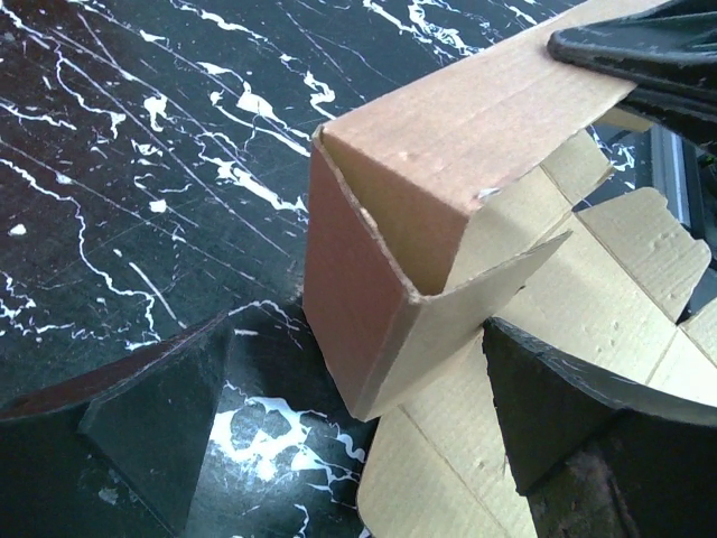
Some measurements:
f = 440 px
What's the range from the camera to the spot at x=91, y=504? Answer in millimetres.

Approximately 75 millimetres.

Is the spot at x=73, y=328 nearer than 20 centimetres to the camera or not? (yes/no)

Yes

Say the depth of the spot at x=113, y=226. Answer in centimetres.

17.2 centimetres.

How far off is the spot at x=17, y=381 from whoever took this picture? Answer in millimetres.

It's about 139 millimetres away.

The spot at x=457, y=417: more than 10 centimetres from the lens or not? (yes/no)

Yes

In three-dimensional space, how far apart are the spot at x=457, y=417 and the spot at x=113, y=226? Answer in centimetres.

Roughly 16.4 centimetres.

